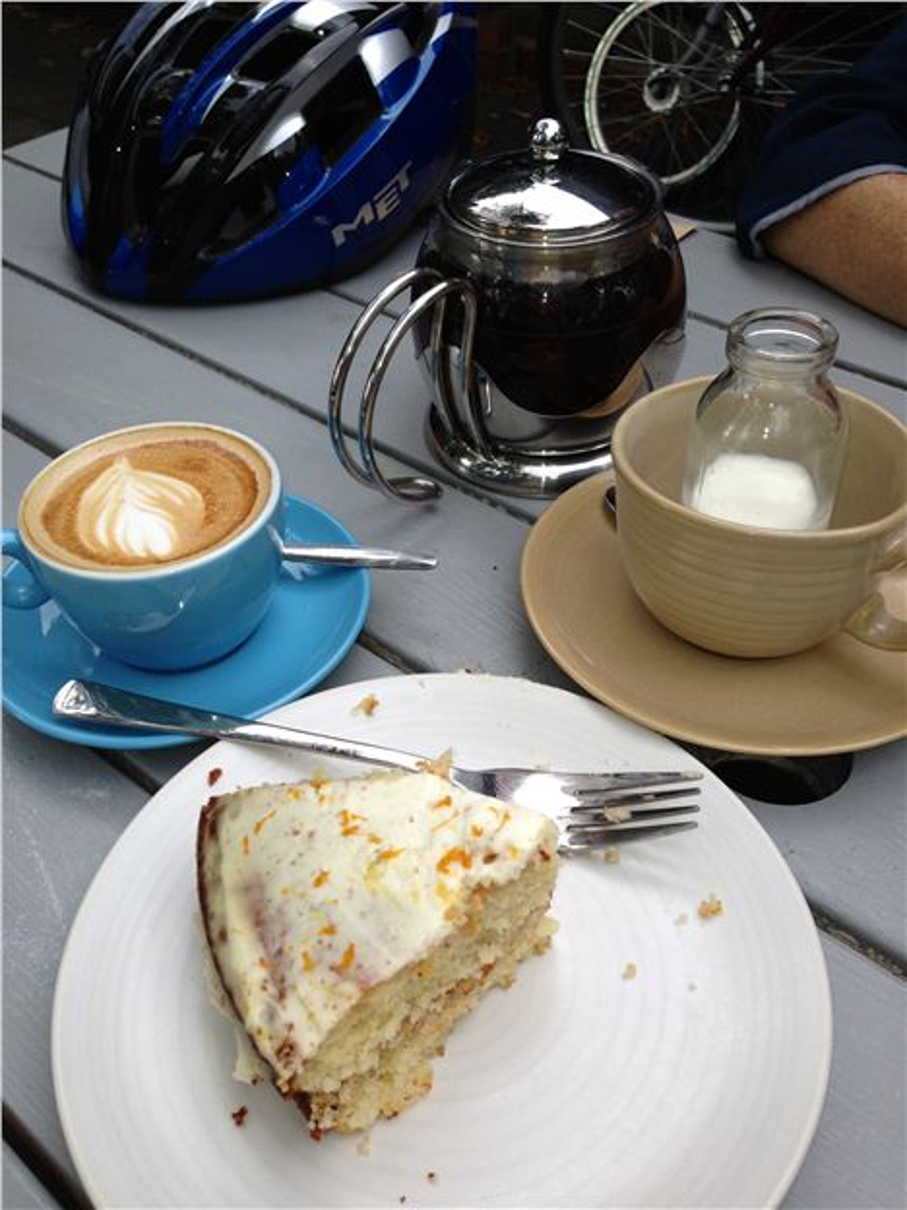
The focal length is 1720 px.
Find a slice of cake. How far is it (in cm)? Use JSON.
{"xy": [365, 927], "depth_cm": 48.5}
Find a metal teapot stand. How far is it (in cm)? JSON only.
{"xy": [537, 446], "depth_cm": 67.9}
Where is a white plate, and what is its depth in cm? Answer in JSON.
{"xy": [518, 1059], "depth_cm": 48.8}
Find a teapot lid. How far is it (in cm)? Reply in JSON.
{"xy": [553, 192], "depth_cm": 63.9}
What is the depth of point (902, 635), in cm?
56.3
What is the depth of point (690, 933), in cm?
50.8
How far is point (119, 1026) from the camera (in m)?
0.484
